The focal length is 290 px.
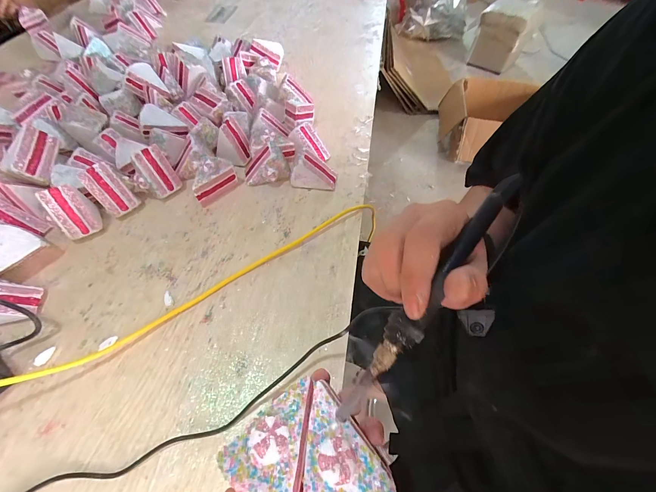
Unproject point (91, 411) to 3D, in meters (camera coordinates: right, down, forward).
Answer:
(-0.298, 0.208, 0.362)

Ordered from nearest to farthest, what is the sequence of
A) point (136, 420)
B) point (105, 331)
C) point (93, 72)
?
point (136, 420)
point (105, 331)
point (93, 72)

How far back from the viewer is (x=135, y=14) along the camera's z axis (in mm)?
908

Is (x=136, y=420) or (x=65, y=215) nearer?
(x=136, y=420)

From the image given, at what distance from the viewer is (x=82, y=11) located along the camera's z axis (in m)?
1.041

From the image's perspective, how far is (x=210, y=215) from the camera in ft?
1.774

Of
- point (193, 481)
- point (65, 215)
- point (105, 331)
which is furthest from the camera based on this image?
point (65, 215)

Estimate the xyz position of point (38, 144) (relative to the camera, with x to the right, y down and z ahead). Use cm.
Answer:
(-48.9, -17.2, 48.6)

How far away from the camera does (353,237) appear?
0.521 m

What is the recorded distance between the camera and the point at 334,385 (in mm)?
375

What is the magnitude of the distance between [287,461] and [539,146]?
0.345 m

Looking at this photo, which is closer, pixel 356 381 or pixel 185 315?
pixel 356 381

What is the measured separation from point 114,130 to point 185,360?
496mm

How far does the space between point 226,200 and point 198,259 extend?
137mm

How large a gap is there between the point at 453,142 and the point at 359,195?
1214 millimetres

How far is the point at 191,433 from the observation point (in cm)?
34.6

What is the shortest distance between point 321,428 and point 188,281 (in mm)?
342

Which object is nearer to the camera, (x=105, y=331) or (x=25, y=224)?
(x=105, y=331)

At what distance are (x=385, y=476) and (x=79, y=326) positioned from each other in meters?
0.460

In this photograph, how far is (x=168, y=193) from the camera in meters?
0.555

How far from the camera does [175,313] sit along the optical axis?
42.7 centimetres

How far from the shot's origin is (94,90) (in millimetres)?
679

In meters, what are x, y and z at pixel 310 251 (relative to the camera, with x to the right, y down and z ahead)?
(-0.031, 0.010, 0.501)
